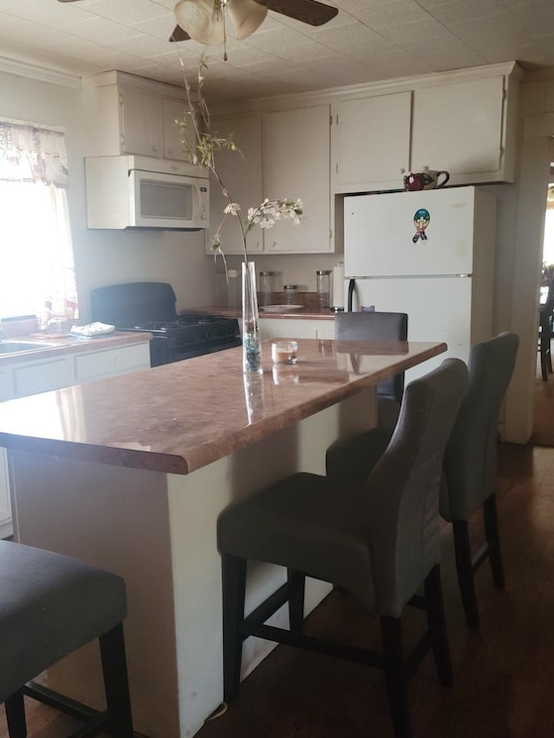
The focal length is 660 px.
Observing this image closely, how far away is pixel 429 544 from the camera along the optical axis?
1814mm

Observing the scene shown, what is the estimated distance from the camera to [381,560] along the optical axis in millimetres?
1602

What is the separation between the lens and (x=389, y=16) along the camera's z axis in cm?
296

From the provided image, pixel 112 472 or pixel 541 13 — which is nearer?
pixel 112 472

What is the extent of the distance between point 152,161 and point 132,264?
747mm

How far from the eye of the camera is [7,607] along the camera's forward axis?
4.10 ft

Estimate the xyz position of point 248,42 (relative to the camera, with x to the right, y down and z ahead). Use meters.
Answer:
(-0.14, -1.63, 3.27)

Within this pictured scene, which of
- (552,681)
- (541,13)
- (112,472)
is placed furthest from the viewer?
(541,13)

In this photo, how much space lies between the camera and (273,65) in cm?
373

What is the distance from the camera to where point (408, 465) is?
5.14 ft

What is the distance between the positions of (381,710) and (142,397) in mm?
1094

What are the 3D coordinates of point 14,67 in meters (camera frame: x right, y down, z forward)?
(-1.40, -1.61, 3.50)

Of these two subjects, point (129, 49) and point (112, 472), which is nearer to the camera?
point (112, 472)

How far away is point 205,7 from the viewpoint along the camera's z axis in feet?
6.37

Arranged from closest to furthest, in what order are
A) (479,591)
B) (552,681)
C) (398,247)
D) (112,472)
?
(112,472) < (552,681) < (479,591) < (398,247)

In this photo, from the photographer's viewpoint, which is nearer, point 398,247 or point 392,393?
point 392,393

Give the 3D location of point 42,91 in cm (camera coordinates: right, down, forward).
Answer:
(-132, -156, 369)

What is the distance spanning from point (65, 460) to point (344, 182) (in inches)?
125

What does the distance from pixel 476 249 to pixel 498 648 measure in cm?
234

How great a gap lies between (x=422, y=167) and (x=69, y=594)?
349 centimetres

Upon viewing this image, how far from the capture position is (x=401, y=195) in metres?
3.89

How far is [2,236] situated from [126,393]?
2085mm

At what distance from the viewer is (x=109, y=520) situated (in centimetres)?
170
